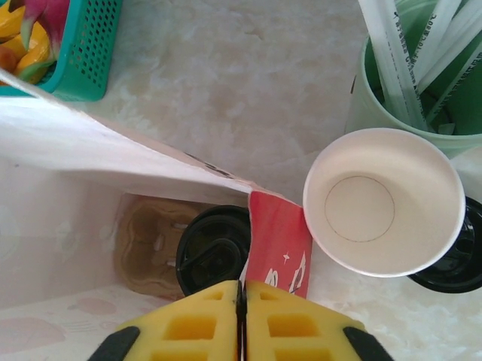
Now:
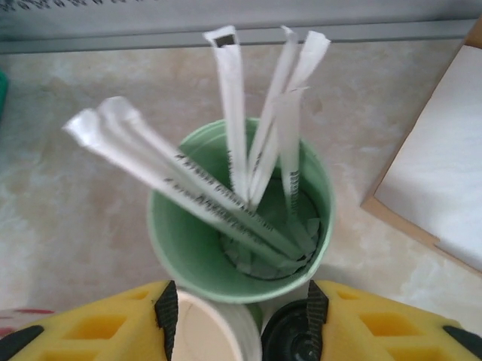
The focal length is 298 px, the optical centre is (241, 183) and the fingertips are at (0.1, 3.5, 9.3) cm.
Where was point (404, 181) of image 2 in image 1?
out of view
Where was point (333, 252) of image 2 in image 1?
[462, 158]
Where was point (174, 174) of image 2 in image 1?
[388, 32]
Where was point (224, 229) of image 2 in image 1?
[399, 103]
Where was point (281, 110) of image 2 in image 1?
out of view
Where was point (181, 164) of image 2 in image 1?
[395, 23]
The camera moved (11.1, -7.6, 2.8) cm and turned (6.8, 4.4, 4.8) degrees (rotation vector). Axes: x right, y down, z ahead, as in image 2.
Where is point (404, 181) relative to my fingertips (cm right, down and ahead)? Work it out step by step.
Match in image 1: out of view, so can't triangulate
Depth by eye ≈ 29.4 cm
Right of the camera ≈ 16.3 cm
Down from the camera ≈ -0.2 cm
From the fingertips = (right, down, depth) - fingertips = (16.3, -0.2, 29.4) - (0.1, 3.5, 9.3) = (16.2, -3.7, 20.1) cm
Between the fingers? no
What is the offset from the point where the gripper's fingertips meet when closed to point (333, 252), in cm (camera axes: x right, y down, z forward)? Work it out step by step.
Match in image 1: (462, 158)
Lens distortion: small
Corrected for the turn = (462, 158) rotated by (-6.8, -4.4, -4.8) degrees = (426, 177)
Parallax in x = 426 - 333 = 93 px
Pixels from centre = 426 - 241 = 185 px
Depth = (focal length · move right - pixels from centre · move ahead) / parallax = (298 · 11.1 - 185 · 2.8) / 93 = (3307.8 - 518) / 93 = 2789.8 / 93 = 30.0 cm
Right of the camera = (x - centre x) · depth / focal length = (333 - 241) · 30.0 / 298 = 9.3 cm
Down from the camera = (y - centre y) · depth / focal length = (252 - 183) · 30.0 / 298 = 6.9 cm
From the fingertips = (right, down, depth) - fingertips = (9.3, 6.9, 30.0) - (0.1, 3.5, 9.3) = (9.2, 3.4, 20.7) cm
Between the fingers? no
